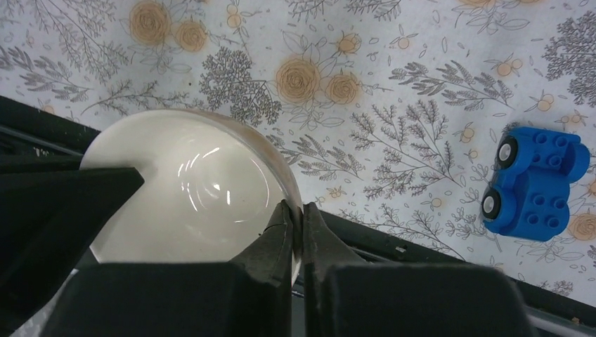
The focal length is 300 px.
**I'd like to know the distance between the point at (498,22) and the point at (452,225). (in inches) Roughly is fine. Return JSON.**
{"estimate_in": 7}

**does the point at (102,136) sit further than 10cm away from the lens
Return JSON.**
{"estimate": true}

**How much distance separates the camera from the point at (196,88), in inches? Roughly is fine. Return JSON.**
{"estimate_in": 11}

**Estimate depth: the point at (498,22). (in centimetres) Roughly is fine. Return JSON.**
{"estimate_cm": 25}

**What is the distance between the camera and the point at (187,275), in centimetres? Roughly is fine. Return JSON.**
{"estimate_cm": 3}

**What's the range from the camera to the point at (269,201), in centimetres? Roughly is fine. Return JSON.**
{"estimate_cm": 18}

